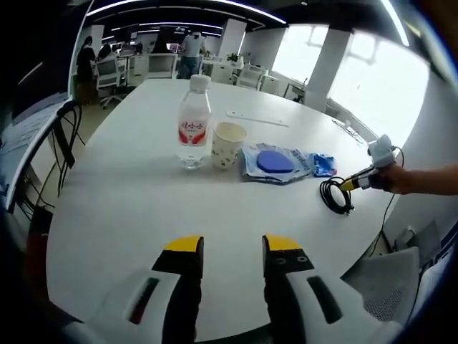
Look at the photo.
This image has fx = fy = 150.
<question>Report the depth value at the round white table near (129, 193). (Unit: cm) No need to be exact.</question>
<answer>Roughly 21cm.</answer>
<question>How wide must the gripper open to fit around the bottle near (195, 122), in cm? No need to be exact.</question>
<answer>Looks like 5cm.</answer>
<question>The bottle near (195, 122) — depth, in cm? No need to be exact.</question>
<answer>22cm.</answer>
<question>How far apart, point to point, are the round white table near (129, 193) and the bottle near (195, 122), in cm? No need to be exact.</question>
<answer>Roughly 17cm.</answer>
